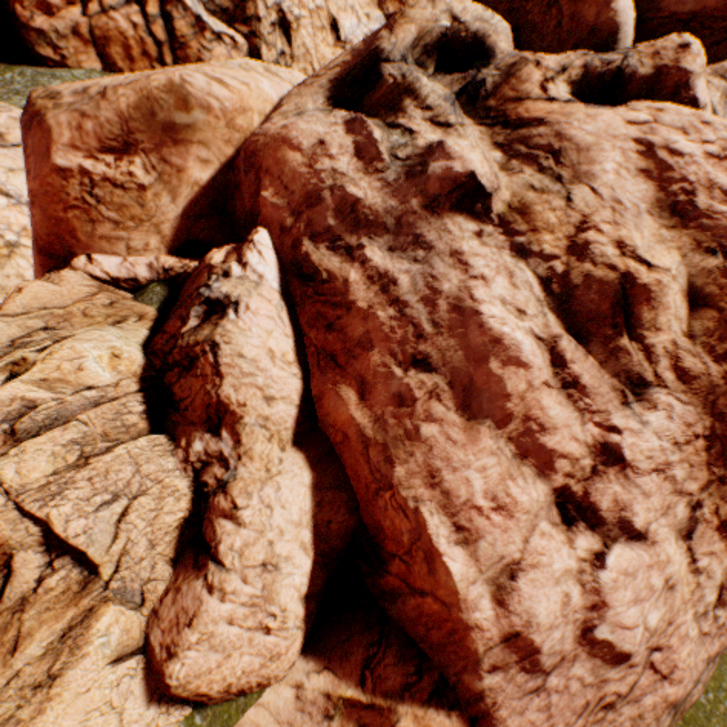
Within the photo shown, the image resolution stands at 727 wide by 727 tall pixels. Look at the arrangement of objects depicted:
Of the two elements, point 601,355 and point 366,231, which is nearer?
point 601,355

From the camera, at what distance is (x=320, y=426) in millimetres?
6192

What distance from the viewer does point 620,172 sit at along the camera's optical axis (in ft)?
19.3

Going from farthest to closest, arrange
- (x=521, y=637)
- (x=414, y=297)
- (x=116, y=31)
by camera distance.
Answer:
(x=116, y=31), (x=414, y=297), (x=521, y=637)

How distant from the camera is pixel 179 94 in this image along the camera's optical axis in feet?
22.9

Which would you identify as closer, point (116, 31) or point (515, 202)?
point (515, 202)

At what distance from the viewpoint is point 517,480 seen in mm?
4942

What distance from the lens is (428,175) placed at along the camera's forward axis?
6.05 meters

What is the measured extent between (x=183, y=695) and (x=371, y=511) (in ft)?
8.64

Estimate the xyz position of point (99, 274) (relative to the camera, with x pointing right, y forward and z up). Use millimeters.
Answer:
(-3882, 7283, 1293)

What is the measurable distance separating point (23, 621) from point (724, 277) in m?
8.22

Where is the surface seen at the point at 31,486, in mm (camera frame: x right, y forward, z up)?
(-3632, 5333, -1354)

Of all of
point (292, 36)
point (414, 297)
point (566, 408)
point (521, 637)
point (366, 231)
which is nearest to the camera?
point (521, 637)

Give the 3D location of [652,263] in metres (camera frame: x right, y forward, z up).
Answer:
(3.06, 5.25, 1.05)

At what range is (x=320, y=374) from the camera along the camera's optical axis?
6.08 metres

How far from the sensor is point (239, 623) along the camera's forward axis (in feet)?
16.5

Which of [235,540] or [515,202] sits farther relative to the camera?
[515,202]

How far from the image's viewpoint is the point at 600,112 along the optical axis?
627cm

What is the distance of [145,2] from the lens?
1923 inches

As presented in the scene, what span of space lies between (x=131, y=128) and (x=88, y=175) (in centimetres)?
92

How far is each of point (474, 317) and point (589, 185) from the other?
2.20 meters

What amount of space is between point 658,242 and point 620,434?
2.26 metres

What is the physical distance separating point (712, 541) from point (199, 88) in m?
8.46
